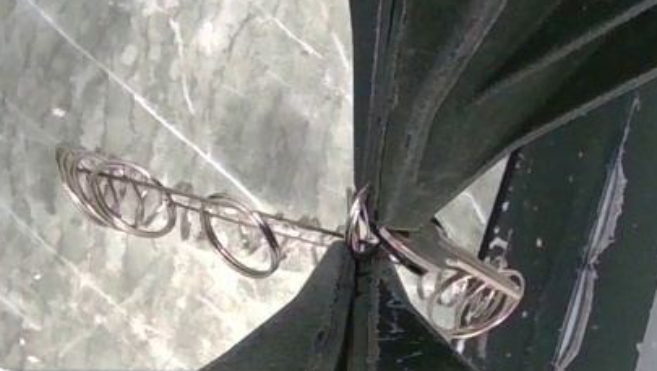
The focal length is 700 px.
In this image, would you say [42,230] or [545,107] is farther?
[42,230]

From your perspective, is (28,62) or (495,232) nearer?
(28,62)

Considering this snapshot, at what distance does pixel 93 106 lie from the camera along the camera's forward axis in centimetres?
33.4

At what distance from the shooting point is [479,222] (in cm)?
38.3

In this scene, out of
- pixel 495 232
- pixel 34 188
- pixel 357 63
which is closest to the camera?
pixel 357 63

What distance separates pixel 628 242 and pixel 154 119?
0.276 metres

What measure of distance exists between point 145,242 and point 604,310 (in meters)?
0.258

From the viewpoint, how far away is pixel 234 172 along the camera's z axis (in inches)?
13.76

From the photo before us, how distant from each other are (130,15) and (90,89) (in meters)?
0.040

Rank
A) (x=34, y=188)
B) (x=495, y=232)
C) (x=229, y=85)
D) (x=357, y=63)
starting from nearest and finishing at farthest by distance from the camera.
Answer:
(x=357, y=63) → (x=34, y=188) → (x=229, y=85) → (x=495, y=232)

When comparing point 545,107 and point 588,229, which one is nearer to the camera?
point 545,107

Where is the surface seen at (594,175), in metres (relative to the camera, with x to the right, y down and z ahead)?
(0.158, -0.006, 0.401)

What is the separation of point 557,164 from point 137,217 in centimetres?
23.1

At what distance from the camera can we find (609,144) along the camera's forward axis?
40.4 centimetres

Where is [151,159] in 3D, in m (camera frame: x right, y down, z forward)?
(-0.082, -0.012, 0.340)

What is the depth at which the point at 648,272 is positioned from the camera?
406 mm

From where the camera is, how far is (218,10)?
13.79 inches

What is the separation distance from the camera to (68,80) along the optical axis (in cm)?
33.2

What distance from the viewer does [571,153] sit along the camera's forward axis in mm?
398

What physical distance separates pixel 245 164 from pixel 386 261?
8.97 inches

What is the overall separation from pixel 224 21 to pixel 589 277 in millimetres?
246

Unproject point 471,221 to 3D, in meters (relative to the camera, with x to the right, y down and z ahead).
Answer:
(0.079, 0.020, 0.382)

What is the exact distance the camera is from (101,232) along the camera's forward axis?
33.3 centimetres
